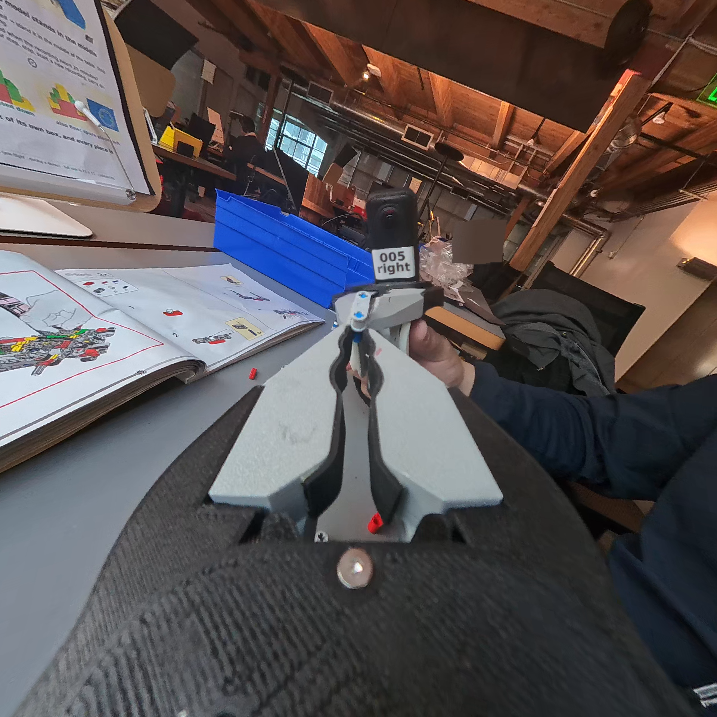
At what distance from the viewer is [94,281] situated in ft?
0.977

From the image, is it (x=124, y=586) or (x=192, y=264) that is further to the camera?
(x=192, y=264)

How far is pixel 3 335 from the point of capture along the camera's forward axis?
0.639 feet

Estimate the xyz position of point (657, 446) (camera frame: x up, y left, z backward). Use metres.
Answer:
(-0.092, -0.314, -0.315)

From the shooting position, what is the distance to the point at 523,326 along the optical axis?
43.97 inches

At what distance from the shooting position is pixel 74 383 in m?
0.175

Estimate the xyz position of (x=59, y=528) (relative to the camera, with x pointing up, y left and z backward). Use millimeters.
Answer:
(-76, 133, -134)

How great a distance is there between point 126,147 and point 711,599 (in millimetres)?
700

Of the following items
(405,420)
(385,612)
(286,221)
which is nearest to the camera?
(385,612)

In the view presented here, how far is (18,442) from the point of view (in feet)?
0.476

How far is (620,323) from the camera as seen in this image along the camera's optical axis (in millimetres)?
1228

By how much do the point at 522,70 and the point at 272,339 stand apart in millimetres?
4359

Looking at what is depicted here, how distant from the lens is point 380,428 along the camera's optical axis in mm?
81

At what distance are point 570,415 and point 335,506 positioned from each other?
292 mm

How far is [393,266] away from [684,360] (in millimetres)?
6224

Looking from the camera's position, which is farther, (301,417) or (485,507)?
(301,417)

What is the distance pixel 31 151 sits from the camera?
0.289 metres
